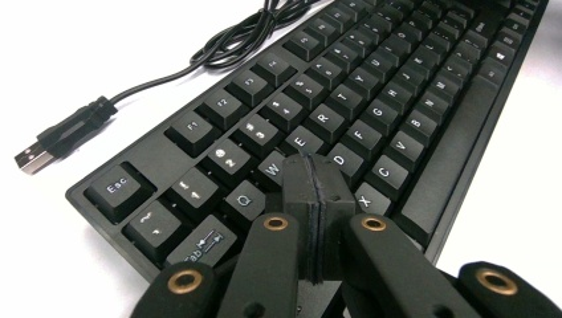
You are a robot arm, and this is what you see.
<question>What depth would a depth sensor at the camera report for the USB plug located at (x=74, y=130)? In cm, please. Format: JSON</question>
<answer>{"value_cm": 13.2}</answer>
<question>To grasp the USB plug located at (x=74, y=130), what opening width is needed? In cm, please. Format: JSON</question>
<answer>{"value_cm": 1.3}</answer>
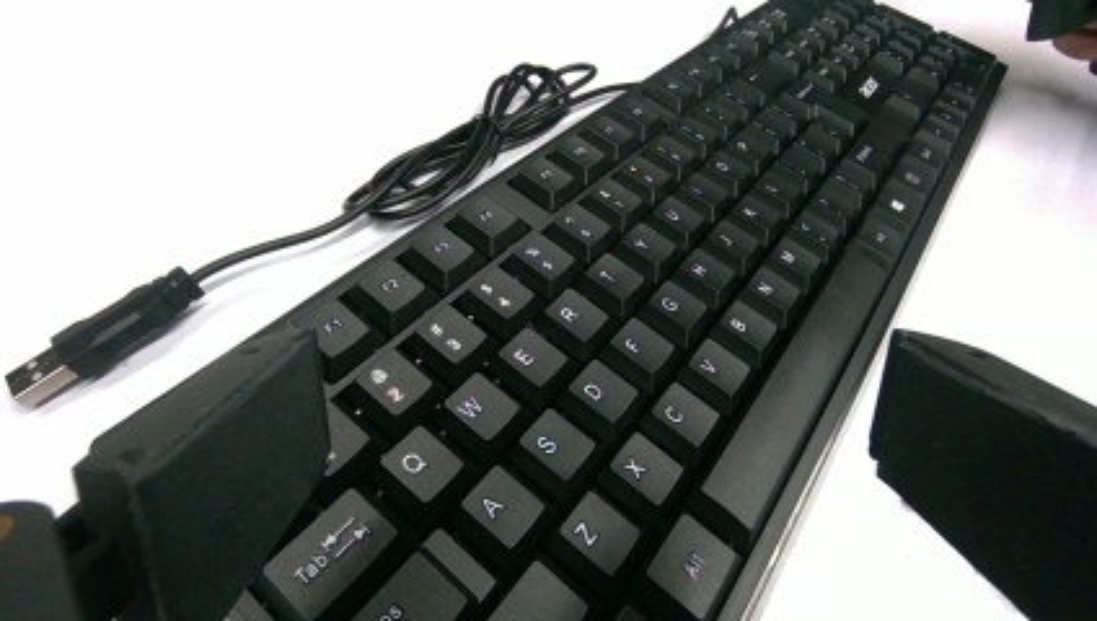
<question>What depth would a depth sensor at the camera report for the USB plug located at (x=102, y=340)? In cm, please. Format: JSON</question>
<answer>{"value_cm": 14.1}</answer>
